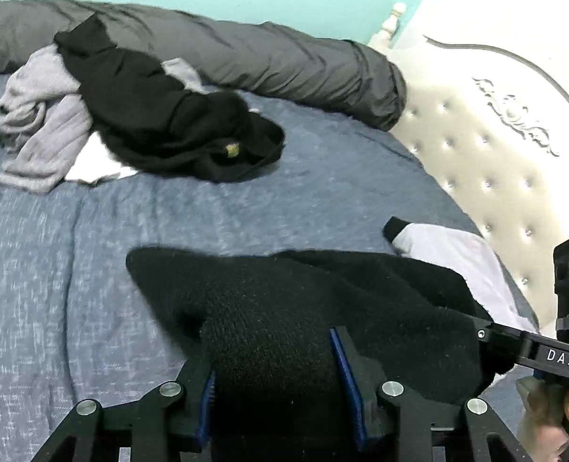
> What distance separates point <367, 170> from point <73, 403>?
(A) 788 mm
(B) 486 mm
(A) 788 mm
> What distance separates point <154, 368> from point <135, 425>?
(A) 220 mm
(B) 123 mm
(A) 220 mm
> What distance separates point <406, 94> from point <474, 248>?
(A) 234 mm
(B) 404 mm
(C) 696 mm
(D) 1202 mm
(C) 696 mm
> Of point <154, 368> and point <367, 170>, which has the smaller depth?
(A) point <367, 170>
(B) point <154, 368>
(B) point <154, 368>
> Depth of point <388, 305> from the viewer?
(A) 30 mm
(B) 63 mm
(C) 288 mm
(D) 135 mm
(D) 135 mm
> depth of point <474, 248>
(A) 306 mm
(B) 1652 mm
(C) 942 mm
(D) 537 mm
(D) 537 mm
